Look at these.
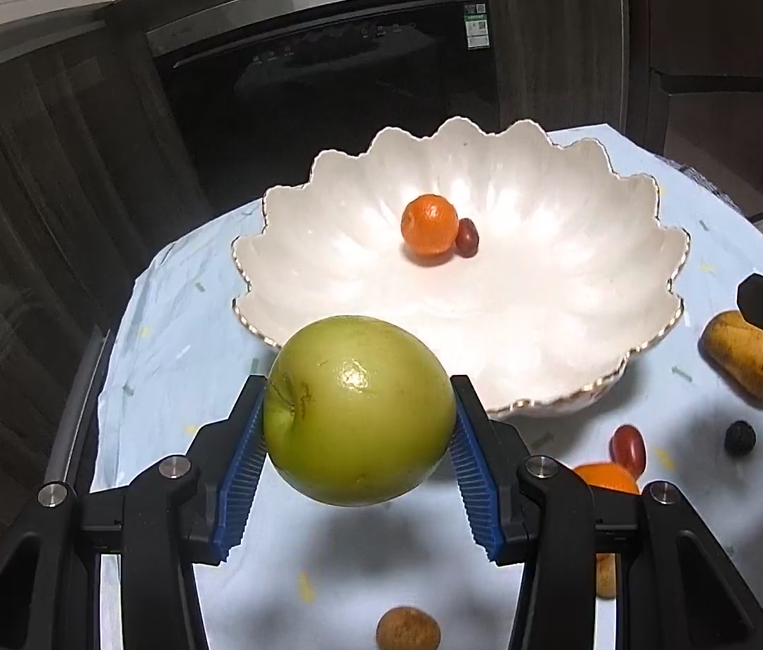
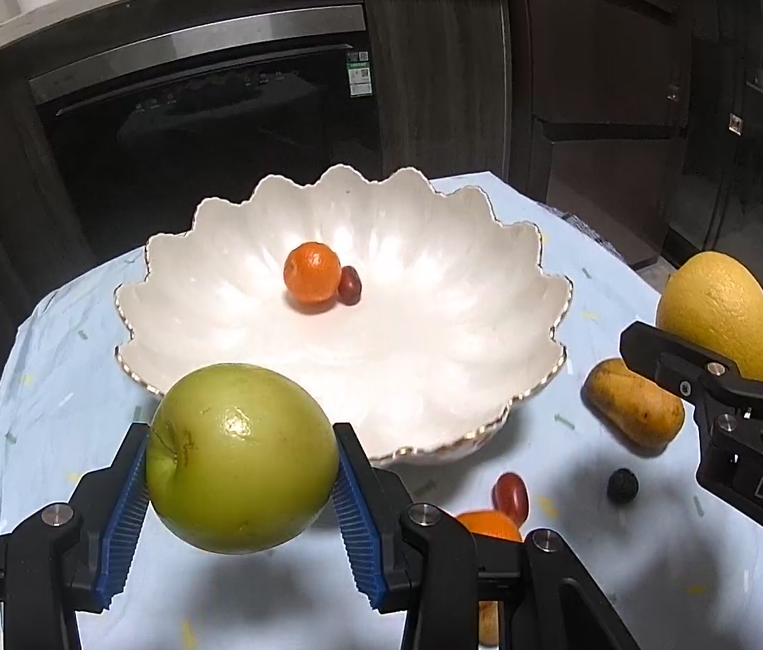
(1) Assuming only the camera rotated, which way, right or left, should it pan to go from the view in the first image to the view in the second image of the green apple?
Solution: right
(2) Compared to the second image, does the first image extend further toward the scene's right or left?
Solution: left
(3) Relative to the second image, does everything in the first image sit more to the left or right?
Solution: right
